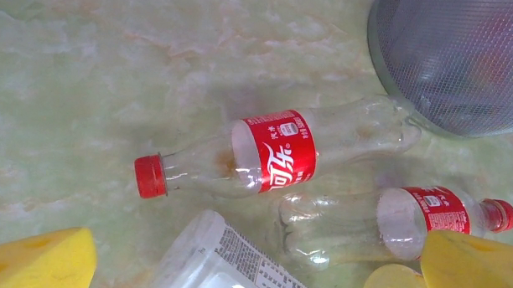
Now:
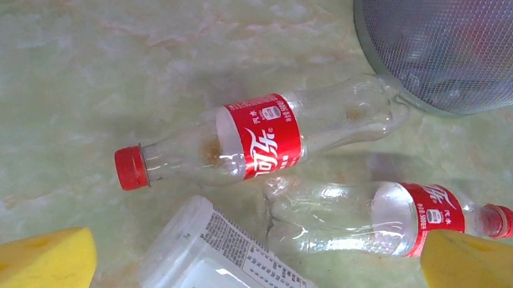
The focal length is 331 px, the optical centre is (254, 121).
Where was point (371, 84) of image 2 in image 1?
[384, 105]
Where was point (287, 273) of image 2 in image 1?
[297, 287]
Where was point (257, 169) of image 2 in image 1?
[273, 183]
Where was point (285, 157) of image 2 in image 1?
[300, 173]
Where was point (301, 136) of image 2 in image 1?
[316, 153]
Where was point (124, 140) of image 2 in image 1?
[141, 148]
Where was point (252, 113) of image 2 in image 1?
[270, 128]
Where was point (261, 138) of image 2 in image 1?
[278, 153]
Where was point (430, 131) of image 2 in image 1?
[438, 152]
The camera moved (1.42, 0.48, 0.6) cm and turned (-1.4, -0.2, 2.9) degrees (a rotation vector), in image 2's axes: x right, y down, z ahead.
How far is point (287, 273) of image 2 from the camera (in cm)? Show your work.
In image 1: (297, 287)
Lens distortion: small
Without the rotation = (297, 287) rotated by (1.4, 0.2, -2.9) degrees = (306, 275)
Disparity in x = 306 - 287 = 19 px
Pixels from centre = 306 - 254 = 52 px
Depth = (focal length * move right - pixels from centre * move ahead) / disparity = (331 * 1.42 - 52 * 0.6) / 19 = (470.02 - 31.2) / 19 = 438.82 / 19 = 23.1 cm
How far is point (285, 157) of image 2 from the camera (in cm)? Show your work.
In image 1: (300, 173)
Lens distortion: small
Without the rotation = (300, 173) rotated by (1.4, 0.2, -2.9) degrees = (303, 162)
Disparity in x = 303 - 285 = 18 px
Pixels from centre = 303 - 254 = 49 px
Depth = (focal length * move right - pixels from centre * move ahead) / disparity = (331 * 1.42 - 49 * 0.6) / 18 = (470.02 - 29.4) / 18 = 440.62 / 18 = 24.5 cm
